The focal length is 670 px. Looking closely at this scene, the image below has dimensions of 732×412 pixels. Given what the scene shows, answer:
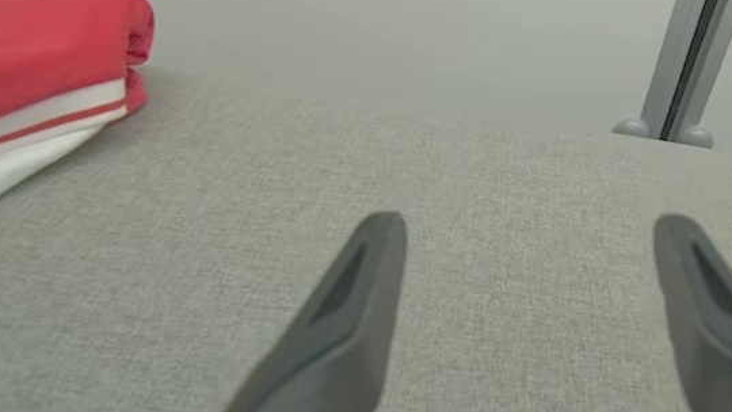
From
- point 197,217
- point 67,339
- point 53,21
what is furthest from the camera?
point 53,21

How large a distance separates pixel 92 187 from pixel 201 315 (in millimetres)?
99

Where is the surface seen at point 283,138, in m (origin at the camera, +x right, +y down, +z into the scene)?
(-0.041, -0.035, 0.369)

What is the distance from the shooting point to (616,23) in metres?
0.625

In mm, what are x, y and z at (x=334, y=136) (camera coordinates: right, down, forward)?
(-16, -38, 375)

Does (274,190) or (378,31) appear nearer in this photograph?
(274,190)

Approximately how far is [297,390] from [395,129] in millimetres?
319

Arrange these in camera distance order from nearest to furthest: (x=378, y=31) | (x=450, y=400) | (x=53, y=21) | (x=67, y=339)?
(x=450, y=400) → (x=67, y=339) → (x=53, y=21) → (x=378, y=31)

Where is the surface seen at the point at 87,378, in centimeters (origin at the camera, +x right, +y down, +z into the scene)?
(-8.4, 5.4, 23.6)

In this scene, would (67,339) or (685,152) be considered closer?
(67,339)

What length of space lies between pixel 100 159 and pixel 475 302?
0.190 metres

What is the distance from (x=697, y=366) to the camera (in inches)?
3.01

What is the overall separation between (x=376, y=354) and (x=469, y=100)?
2.088 feet

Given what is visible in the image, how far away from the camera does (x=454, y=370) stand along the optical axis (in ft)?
0.760

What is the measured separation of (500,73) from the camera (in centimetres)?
68.1

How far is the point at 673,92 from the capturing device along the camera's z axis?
0.656 meters

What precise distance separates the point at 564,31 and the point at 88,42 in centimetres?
45.1

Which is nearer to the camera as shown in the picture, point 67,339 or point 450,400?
point 450,400

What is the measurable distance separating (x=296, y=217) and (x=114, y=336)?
8.5cm

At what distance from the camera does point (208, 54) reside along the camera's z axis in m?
0.735

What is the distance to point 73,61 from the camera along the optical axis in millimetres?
327

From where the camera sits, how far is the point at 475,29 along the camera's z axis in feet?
2.167

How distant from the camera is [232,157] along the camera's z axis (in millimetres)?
349
